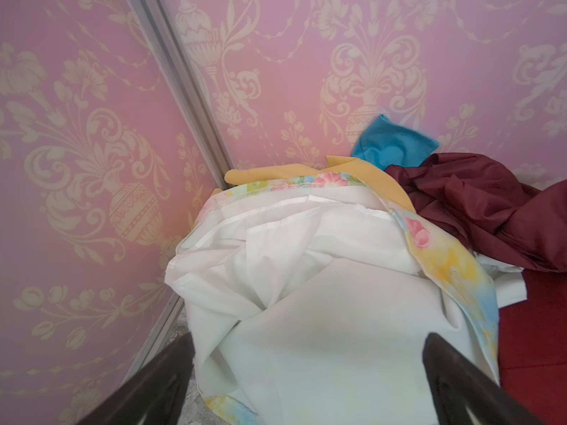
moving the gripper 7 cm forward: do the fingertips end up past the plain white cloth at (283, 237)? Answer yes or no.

No

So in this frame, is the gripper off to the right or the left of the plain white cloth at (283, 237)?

Right

